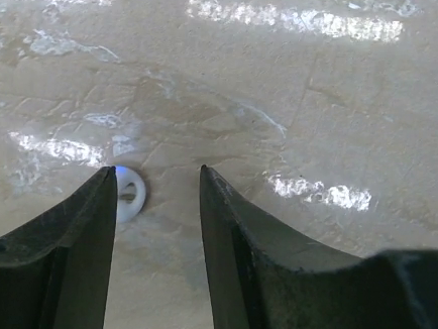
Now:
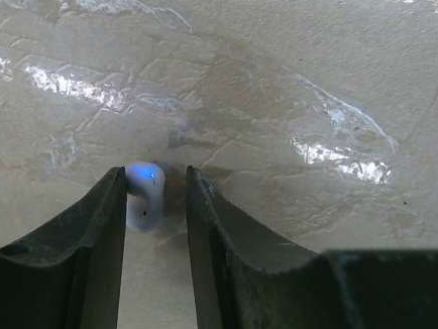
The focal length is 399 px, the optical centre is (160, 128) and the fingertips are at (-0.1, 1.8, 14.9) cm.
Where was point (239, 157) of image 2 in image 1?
[169, 156]
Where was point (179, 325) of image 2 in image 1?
[141, 312]
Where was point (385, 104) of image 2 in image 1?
[270, 100]
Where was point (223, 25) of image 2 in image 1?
[142, 54]
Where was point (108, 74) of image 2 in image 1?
[60, 102]
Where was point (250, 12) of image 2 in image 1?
[161, 43]
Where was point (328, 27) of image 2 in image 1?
[219, 47]
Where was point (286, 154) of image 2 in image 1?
[204, 149]
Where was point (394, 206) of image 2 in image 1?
[293, 180]
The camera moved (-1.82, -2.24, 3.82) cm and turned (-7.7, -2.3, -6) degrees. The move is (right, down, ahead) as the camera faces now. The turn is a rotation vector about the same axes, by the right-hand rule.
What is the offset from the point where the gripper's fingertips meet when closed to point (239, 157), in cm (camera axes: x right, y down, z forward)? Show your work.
Match in image 1: (169, 156)
Lens distortion: small
Corrected for the turn = (169, 156) rotated by (7.7, 2.3, 6) degrees = (185, 104)
Parallax in x = 185 - 239 = -54 px
Pixels from centre = 185 - 160 = 25 px
Depth = (focal length * move right - pixels from centre * move ahead) / parallax = (399 * (-1.82) - 25 * 3.82) / (-54) = (-726.18 - 95.5) / (-54) = -821.68 / (-54) = 15.2 cm
Right of the camera = (x - centre x) * depth / focal length = (239 - 160) * 15.2 / 399 = 3.0 cm
Down from the camera = (y - centre y) * depth / focal length = (157 - 128) * 15.2 / 399 = 1.1 cm
From the fingertips = (right, down, depth) - fingertips = (3.0, 1.1, 15.2) - (-0.1, 1.8, 14.9) = (3.1, -0.7, 0.3) cm
Would closing now pinch that exact spot? maybe
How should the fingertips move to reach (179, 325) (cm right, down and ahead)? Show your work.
Match in image 1: (141, 312)
Lens distortion: small
Corrected for the turn = (141, 312) rotated by (7.7, 2.3, 6) degrees = (142, 248)
Parallax in y = 248 - 325 = -77 px
Pixels from centre = 248 - 128 = 120 px
Depth = (focal length * move down - pixels from centre * move ahead) / parallax = (399 * (-2.24) - 120 * 3.82) / (-77) = (-893.76 - 458.4) / (-77) = -1352.16 / (-77) = 17.6 cm
Right of the camera = (x - centre x) * depth / focal length = (179 - 160) * 17.6 / 399 = 0.8 cm
Down from the camera = (y - centre y) * depth / focal length = (325 - 128) * 17.6 / 399 = 8.7 cm
From the fingertips = (right, down, depth) - fingertips = (0.8, 8.7, 17.6) - (-0.1, 1.8, 14.9) = (0.9, 6.9, 2.7) cm
Would closing now pinch that exact spot? no
